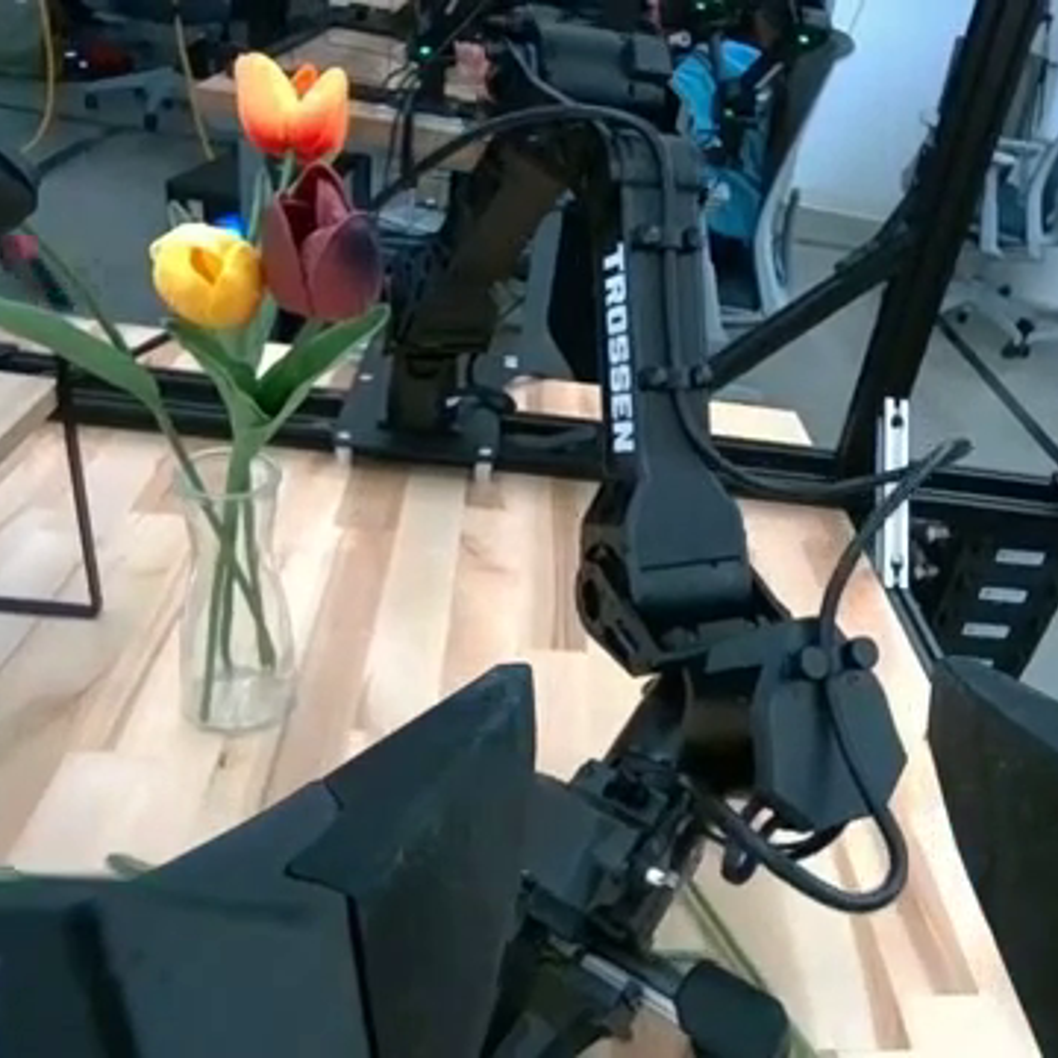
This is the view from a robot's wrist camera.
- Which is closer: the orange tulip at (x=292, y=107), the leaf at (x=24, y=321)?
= leaf
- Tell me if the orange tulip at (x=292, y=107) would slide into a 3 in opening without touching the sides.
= Yes
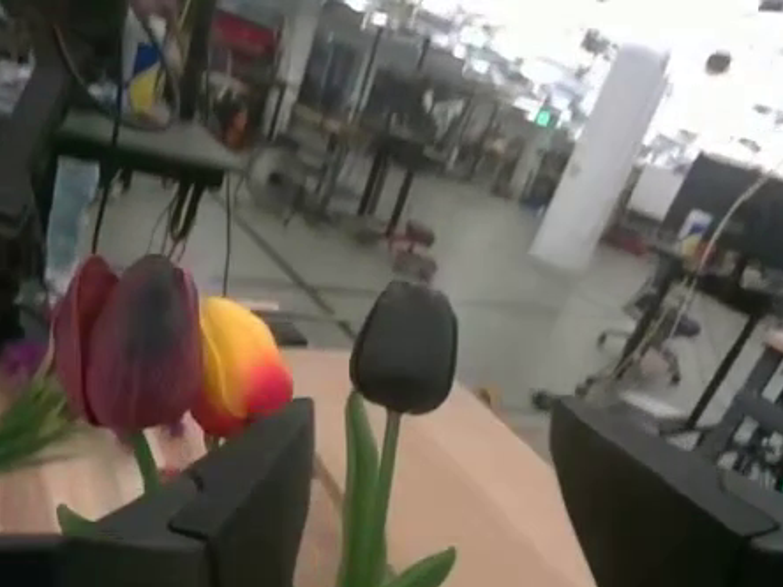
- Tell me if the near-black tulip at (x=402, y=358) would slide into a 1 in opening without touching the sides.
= No
